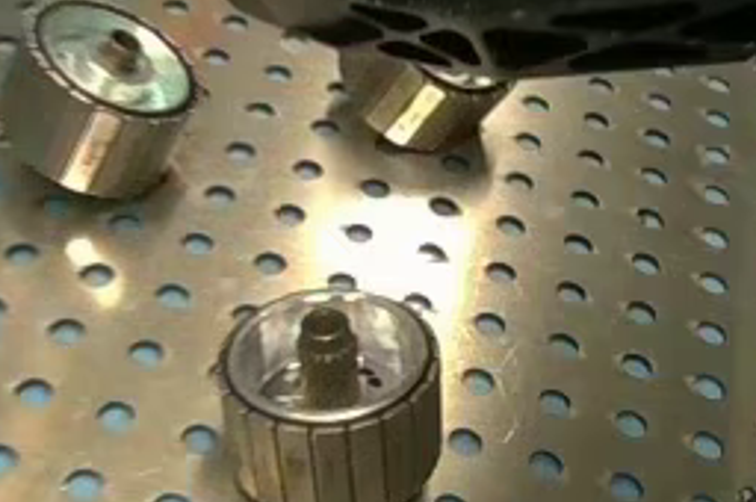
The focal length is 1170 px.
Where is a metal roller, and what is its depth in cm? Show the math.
Location: (326, 373)
Endpoints: (225, 407), (438, 407)
Apparent size = 438 − 225 = 213 px
Physical size ≈ 3.3 cm
Depth = focal length × physical size ÷ apparent size = 1170 × 3.3 ÷ 213 = 18.1 cm
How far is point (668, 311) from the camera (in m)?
0.241
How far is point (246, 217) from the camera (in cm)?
23.4
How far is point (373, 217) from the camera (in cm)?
24.2
